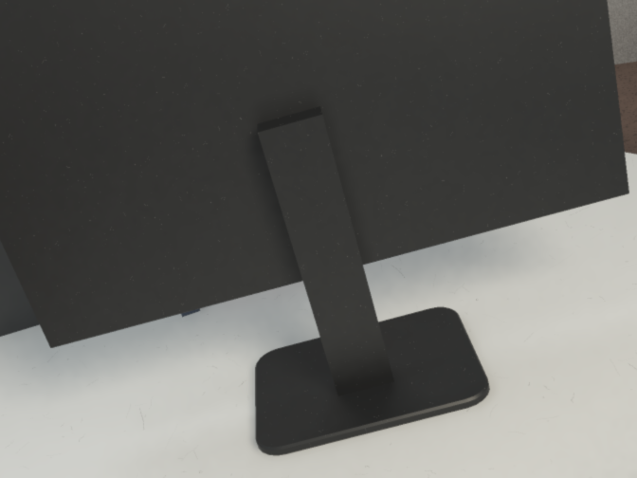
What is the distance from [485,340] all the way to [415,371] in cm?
8.5

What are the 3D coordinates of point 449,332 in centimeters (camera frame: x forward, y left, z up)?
(85.1, -13.2, -9.4)

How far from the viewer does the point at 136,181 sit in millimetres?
729

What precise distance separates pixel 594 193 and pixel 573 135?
60 millimetres

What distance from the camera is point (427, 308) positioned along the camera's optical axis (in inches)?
36.29

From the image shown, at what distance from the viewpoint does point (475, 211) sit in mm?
764

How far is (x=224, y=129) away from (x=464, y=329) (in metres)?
0.320

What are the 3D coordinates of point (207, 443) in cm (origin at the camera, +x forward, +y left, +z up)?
(80.7, 10.6, -19.5)

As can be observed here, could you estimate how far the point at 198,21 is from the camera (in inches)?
26.68

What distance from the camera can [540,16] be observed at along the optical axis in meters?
0.696

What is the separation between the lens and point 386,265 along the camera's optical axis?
1036 mm

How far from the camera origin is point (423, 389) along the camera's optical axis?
779mm

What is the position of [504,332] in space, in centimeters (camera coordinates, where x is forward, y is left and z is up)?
(84.4, -18.5, -9.3)

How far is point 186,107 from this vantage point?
70.6cm

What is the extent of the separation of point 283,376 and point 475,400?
20.3 cm

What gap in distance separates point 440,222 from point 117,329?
31.5 cm

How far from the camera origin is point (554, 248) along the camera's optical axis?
96.8cm

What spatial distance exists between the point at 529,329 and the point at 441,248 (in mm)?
221
